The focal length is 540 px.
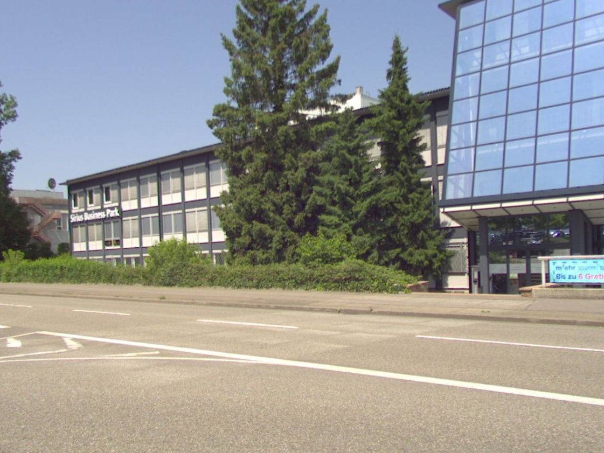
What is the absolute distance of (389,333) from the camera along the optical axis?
36.4 ft

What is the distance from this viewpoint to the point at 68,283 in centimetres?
3243

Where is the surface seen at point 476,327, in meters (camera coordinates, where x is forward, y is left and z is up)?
(12.03, -3.85, -2.19)

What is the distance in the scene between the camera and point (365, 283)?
19035 mm

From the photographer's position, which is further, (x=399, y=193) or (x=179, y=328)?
(x=399, y=193)

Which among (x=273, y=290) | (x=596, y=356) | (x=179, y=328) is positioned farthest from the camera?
(x=273, y=290)

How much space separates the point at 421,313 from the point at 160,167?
37.5 m

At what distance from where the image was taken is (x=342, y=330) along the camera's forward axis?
38.6ft

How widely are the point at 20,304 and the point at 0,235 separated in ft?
131

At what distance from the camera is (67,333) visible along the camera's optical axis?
1193 cm

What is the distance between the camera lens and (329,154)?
101 feet

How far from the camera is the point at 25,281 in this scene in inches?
1417

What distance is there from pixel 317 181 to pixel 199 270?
6870 millimetres

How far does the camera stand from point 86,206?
183 feet

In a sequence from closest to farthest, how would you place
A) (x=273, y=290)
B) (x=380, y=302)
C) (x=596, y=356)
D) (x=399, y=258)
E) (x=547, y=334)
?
(x=596, y=356) < (x=547, y=334) < (x=380, y=302) < (x=273, y=290) < (x=399, y=258)

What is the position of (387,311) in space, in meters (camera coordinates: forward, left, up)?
(15.12, -2.38, -2.32)

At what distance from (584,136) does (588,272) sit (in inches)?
400

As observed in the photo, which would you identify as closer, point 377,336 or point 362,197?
point 377,336

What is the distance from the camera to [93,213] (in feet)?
180

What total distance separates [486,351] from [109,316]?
37.3ft

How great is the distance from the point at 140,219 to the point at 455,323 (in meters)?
41.2

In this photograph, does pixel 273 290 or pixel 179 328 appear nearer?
pixel 179 328

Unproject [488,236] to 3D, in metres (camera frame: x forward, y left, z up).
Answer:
(23.24, -7.90, -0.44)
